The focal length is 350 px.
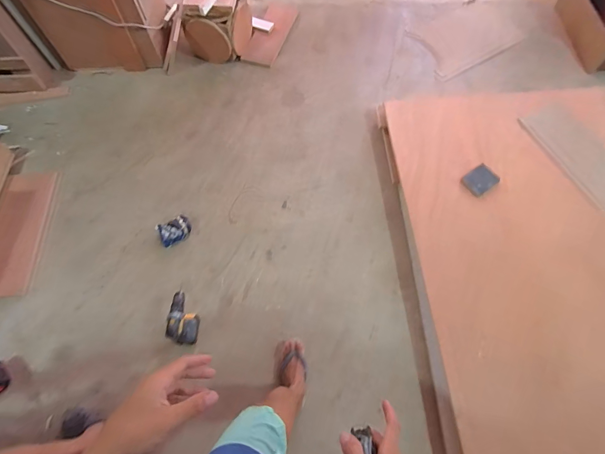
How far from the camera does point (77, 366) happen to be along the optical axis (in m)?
1.436

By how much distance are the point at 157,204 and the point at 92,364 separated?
28.84 inches

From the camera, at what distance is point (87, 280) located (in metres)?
1.580

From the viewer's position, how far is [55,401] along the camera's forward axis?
1.384m

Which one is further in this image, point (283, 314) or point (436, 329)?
point (283, 314)

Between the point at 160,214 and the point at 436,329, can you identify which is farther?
the point at 160,214

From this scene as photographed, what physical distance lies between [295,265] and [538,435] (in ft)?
3.553

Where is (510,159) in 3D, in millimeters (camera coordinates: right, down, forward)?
(966, -314, 1643)

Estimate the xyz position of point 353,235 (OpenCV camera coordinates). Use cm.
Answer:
(23.3, 3.6, 163.6)

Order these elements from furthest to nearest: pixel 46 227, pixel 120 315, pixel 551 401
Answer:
pixel 46 227, pixel 120 315, pixel 551 401

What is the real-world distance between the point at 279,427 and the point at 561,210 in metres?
1.530

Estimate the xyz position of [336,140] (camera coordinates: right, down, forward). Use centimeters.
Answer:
(19.1, -49.0, 197.2)

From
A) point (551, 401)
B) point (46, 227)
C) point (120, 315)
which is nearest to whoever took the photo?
point (551, 401)

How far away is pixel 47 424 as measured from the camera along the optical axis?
135.3 cm

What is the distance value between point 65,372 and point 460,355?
5.091 feet

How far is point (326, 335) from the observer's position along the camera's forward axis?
1464 mm

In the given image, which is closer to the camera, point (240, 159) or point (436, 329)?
point (436, 329)

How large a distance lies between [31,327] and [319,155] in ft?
4.981

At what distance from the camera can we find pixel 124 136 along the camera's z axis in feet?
6.222

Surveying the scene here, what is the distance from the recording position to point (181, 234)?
5.272ft

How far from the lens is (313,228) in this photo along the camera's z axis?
1.653 metres

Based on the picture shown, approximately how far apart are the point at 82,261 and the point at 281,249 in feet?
3.029

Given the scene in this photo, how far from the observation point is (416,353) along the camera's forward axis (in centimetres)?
141.8
